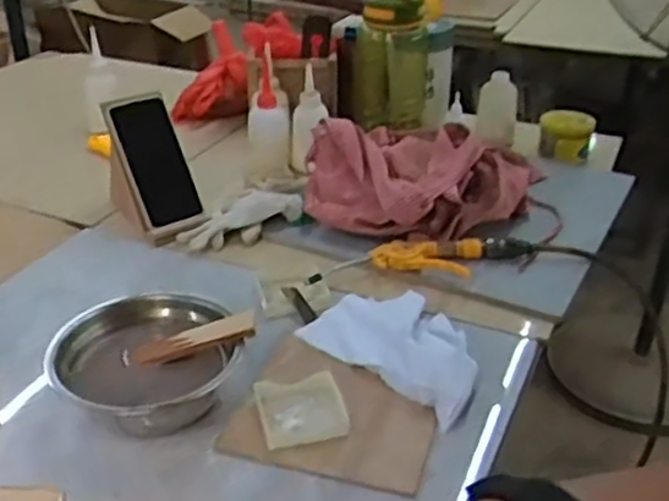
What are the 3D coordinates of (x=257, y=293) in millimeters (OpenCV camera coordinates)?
(-88, 50, 902)

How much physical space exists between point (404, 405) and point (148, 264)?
16.00 inches

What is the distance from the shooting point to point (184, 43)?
2.622m

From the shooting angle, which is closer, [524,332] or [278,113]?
[524,332]

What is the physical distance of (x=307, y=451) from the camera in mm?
691

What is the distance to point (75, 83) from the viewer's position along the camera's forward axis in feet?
4.430

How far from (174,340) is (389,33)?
2.019ft

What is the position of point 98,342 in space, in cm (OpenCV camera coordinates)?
(-22.3, 8.7, 74.1)

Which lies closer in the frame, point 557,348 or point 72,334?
point 72,334

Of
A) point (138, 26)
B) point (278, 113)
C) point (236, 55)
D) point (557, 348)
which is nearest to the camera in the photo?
point (278, 113)

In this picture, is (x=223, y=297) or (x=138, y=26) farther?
(x=138, y=26)

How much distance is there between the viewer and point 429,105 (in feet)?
4.299

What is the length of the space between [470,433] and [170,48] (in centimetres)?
220.8

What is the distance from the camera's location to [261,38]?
122.3 centimetres

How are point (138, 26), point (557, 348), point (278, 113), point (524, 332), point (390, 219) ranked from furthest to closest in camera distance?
point (138, 26) → point (557, 348) → point (278, 113) → point (390, 219) → point (524, 332)

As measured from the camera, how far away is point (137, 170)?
3.364 ft

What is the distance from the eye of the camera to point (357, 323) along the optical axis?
825mm

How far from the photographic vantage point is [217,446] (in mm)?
704

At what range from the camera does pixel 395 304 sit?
844 mm

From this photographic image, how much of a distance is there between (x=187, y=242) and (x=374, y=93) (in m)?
0.419

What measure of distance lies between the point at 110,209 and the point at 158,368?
414mm

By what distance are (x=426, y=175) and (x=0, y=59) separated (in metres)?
1.891

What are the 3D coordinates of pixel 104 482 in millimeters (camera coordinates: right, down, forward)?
(-189, 191, 646)
